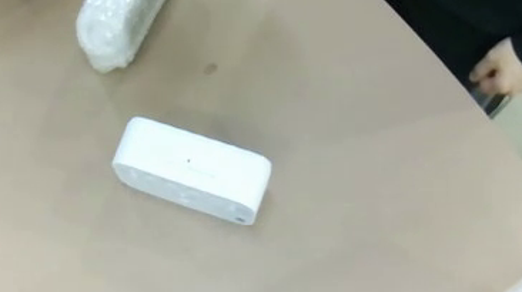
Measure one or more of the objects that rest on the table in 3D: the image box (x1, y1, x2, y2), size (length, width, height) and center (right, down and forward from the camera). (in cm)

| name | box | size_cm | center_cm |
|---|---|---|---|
| white rectangular device | [113, 117, 271, 225] | [13.0, 5.2, 7.2] | [-6.1, 3.0, 46.4] |

